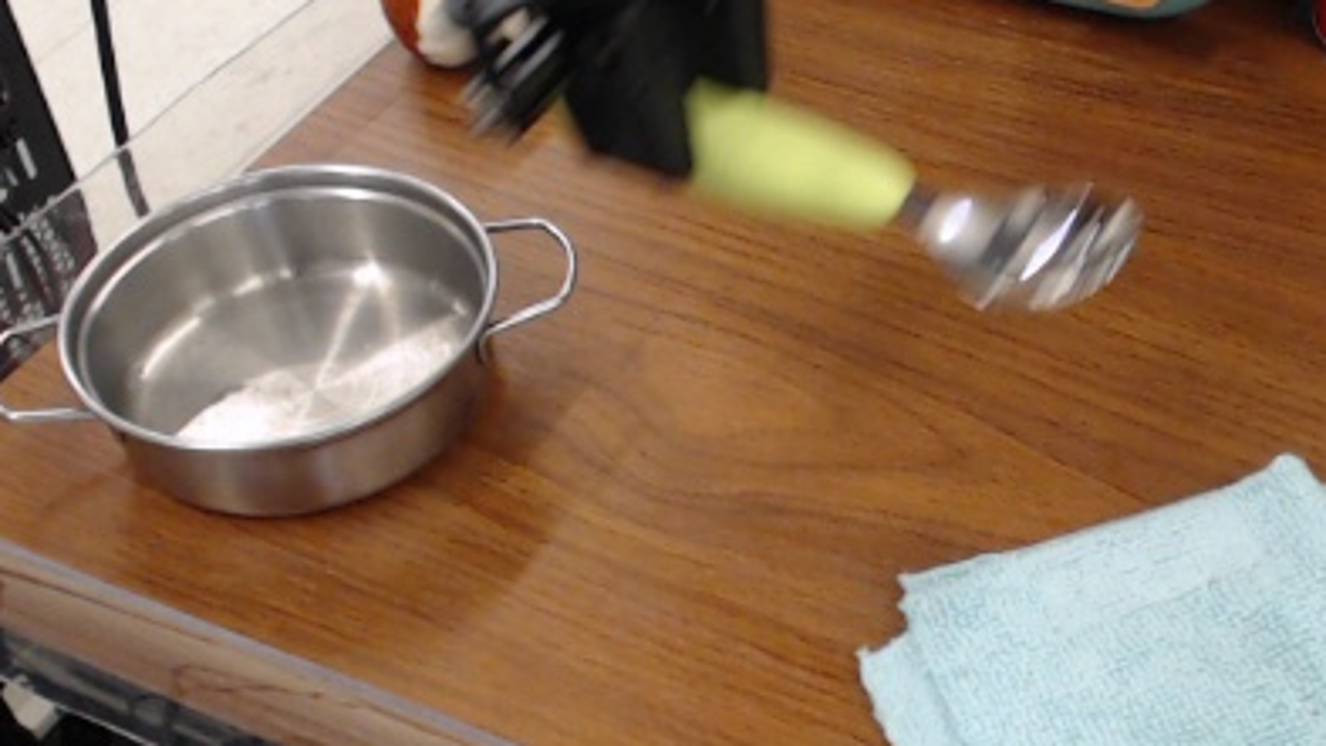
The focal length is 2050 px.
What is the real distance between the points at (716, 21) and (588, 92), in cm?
3.3
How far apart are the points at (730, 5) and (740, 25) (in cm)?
0.5
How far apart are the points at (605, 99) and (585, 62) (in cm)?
2.5
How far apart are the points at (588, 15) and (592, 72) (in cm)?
1.6
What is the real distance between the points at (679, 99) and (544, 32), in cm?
3.4
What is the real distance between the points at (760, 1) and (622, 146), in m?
0.044
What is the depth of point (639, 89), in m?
0.417
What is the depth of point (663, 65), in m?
0.421
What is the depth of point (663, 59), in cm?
42.0
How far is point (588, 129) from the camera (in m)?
0.444
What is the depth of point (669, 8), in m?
0.454
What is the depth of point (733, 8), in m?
0.443
